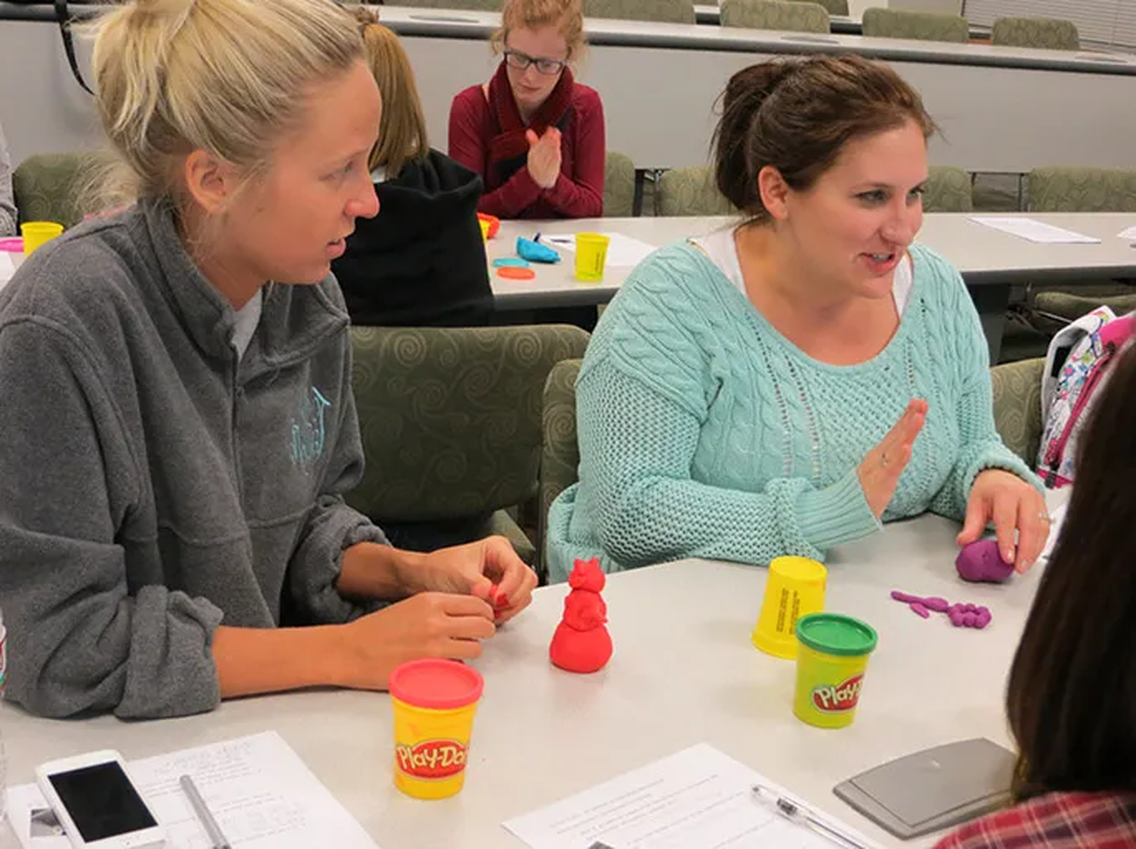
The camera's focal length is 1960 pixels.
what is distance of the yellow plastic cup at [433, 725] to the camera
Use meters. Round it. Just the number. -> 1.5
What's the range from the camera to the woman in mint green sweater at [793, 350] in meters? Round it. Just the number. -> 2.0
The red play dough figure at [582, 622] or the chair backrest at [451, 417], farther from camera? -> chair backrest
